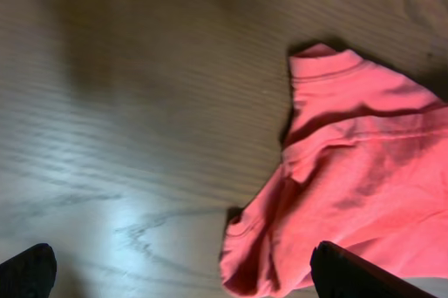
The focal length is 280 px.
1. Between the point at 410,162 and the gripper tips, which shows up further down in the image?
the gripper tips
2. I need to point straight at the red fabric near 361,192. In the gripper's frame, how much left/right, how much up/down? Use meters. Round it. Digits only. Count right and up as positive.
0.13, -0.04
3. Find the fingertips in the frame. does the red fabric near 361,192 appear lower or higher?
higher
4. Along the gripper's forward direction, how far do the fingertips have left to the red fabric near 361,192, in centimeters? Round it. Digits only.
11
